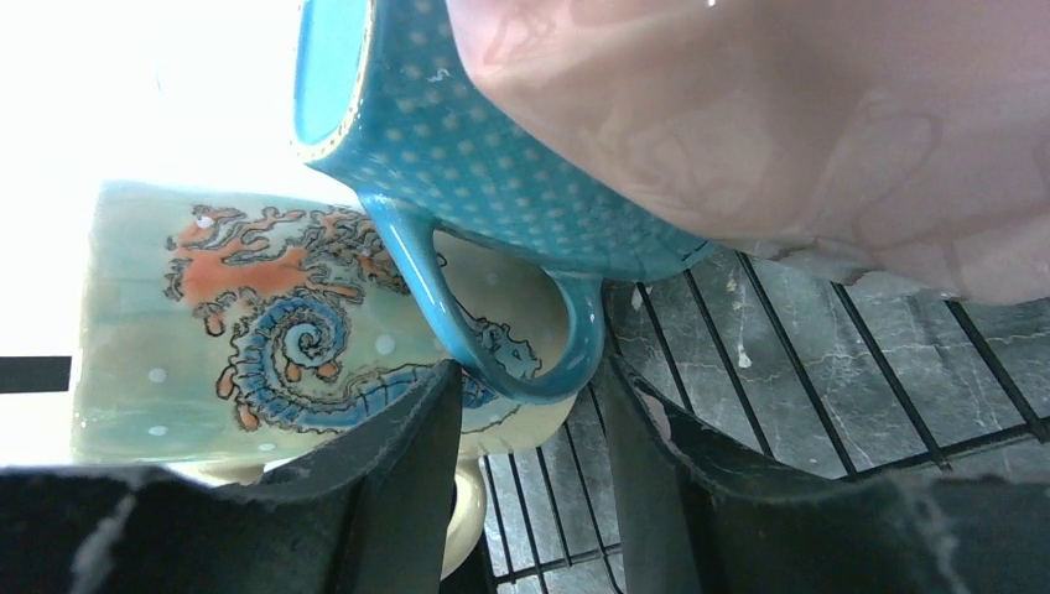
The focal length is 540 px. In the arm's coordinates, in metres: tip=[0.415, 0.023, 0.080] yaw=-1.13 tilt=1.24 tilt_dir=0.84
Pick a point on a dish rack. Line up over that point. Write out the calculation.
Dish rack: pixel (723, 316)
Spot straight below the gripper: (531, 365)
Offset right in the picture ≈ 0.023 m
Offset up in the picture ≈ 0.017 m
Picture right, in the arm's axes = (cos(yaw), sin(yaw)) = (cos(-1.13), sin(-1.13)) = (0.427, -0.904)
Picture up, in the arm's axes = (-sin(yaw), cos(yaw)) = (0.904, 0.427)
Move = offset right * picture right + offset up * picture up = 0.023 * (0.427, -0.904) + 0.017 * (0.904, 0.427) = (0.025, -0.014) m
Target = tip + move = (0.415, 0.023) + (0.025, -0.014) = (0.440, 0.009) m
Length of the move = sqrt(0.025^2 + (-0.014)^2) = 0.029 m
Already lined up (within 0.02 m)? 0.029 >= 0.02, so no
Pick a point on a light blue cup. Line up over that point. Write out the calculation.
Light blue cup: pixel (403, 133)
Spot straight below the gripper: (531, 365)
Offset right in the picture ≈ 0.033 m (measured parallel to the ground, though from here the point appears left of the landing spot)
Offset up in the picture ≈ 0.037 m
Picture right, in the arm's axes = (cos(yaw), sin(yaw)) = (cos(-1.13), sin(-1.13)) = (0.427, -0.904)
Picture up, in the arm's axes = (-sin(yaw), cos(yaw)) = (0.904, 0.427)
Move = offset right * picture right + offset up * picture up = 0.033 * (0.427, -0.904) + 0.037 * (0.904, 0.427) = (0.048, -0.014) m
Target = tip + move = (0.415, 0.023) + (0.048, -0.014) = (0.463, 0.009) m
Length of the move = sqrt(0.048^2 + (-0.014)^2) = 0.050 m
Already lined up (within 0.02 m)? 0.050 >= 0.02, so no
